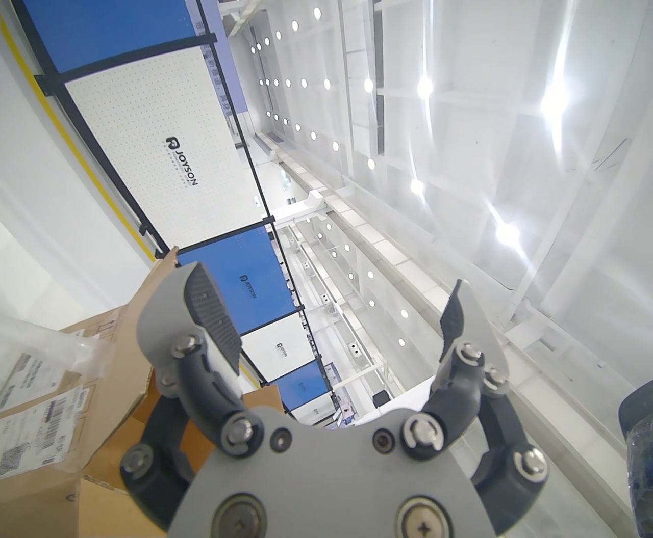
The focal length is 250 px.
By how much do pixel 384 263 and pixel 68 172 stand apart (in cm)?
1059.0

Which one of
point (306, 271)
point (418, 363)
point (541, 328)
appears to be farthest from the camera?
point (306, 271)

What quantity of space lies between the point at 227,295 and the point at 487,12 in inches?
352.64

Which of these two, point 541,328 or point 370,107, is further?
point 370,107

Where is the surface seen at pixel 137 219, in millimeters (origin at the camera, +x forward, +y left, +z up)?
(2165, 1793, 452)

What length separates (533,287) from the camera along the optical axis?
7448 millimetres

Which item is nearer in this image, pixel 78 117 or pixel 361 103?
pixel 78 117

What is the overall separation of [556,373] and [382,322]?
6.288 metres

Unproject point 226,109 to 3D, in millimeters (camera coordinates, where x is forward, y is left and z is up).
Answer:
(1927, 871, 1297)

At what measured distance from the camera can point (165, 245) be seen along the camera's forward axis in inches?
91.63

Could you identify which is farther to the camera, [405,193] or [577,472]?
[405,193]

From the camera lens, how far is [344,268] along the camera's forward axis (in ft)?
42.919

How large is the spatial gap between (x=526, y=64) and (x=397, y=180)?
18.849ft

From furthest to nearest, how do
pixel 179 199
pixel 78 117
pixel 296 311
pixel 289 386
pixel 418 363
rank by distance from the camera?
pixel 418 363, pixel 289 386, pixel 296 311, pixel 179 199, pixel 78 117

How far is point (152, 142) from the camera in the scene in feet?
6.061

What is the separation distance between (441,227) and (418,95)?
4.834m

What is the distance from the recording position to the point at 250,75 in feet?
45.005

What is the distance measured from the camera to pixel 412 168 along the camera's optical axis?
9.850 metres

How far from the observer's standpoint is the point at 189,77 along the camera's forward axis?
172.3 centimetres

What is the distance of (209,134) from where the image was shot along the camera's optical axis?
197.9 centimetres

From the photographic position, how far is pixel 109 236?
5.405 ft

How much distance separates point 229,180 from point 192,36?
41.08 inches

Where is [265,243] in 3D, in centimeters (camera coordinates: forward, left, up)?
(275.4, 76.0, 29.2)
